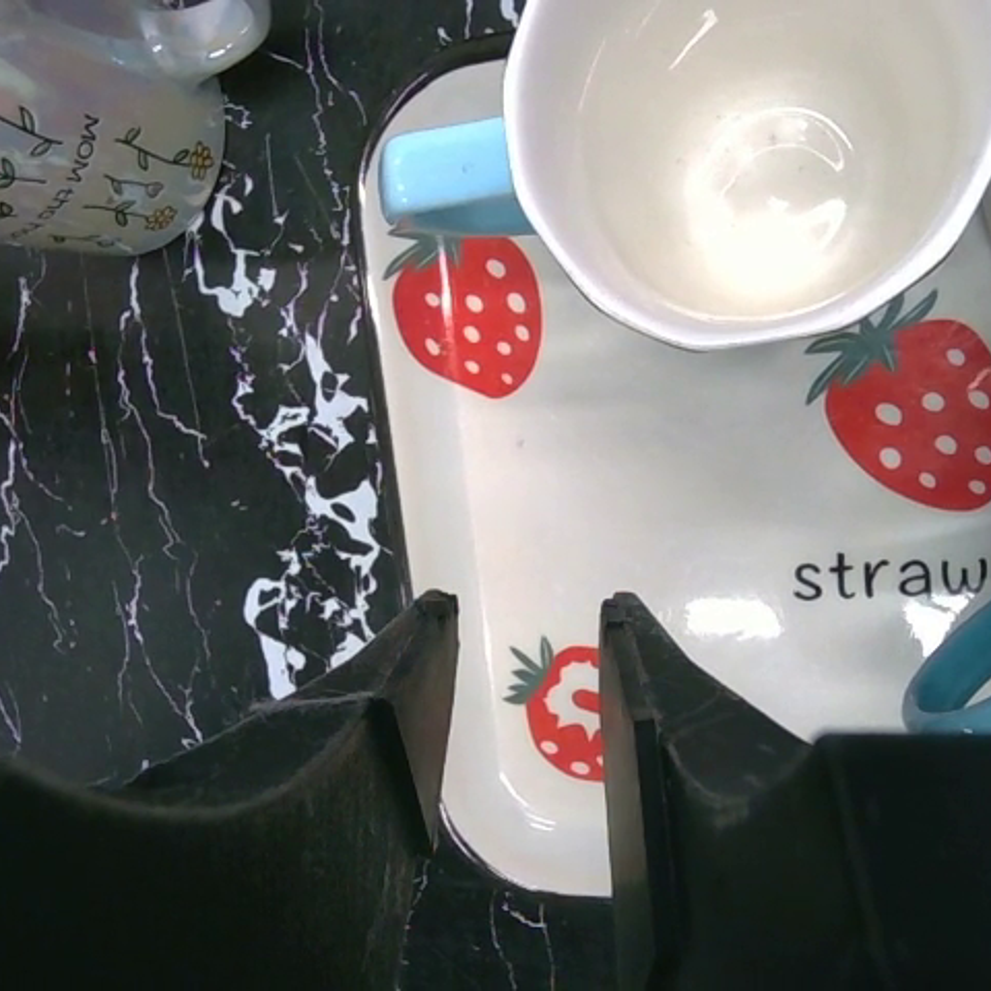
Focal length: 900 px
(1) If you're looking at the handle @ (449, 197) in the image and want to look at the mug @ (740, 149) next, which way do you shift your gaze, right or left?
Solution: right
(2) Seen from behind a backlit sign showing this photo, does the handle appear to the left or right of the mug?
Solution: right
